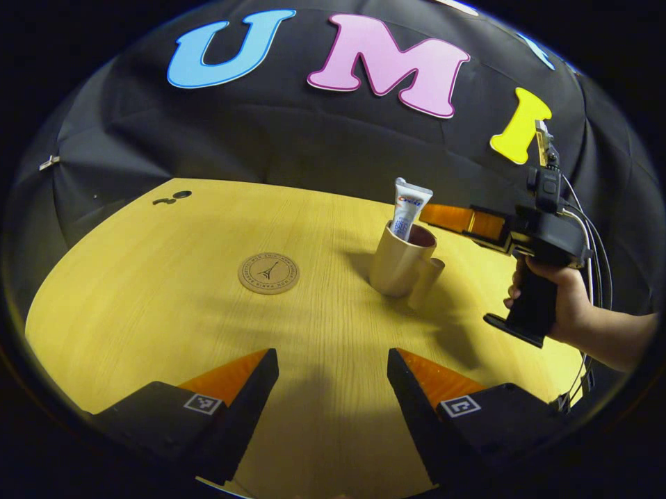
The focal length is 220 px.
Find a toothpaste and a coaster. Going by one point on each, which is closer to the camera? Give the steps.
Toothpaste: at (407, 209), depth ≈ 27.5 cm
Coaster: at (268, 273), depth ≈ 31.7 cm
Comparison: 27.5 < 31.7
Closer to the camera: toothpaste
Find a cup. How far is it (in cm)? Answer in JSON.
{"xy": [402, 261], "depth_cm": 28.3}
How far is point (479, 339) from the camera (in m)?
0.269
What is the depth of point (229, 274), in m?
0.298
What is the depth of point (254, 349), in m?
0.214
